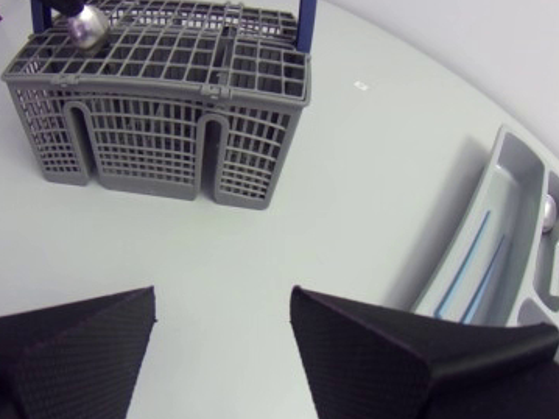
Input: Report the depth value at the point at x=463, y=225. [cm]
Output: 29.1
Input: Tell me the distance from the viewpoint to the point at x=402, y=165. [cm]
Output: 38.8
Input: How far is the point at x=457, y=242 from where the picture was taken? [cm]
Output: 27.9
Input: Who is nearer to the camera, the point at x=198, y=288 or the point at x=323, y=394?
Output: point at x=323, y=394
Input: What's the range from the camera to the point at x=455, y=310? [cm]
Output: 28.8
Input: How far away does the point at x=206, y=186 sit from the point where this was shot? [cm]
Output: 30.9
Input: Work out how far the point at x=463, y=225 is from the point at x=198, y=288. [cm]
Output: 23.4
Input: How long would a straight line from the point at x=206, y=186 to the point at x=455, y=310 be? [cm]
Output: 25.6
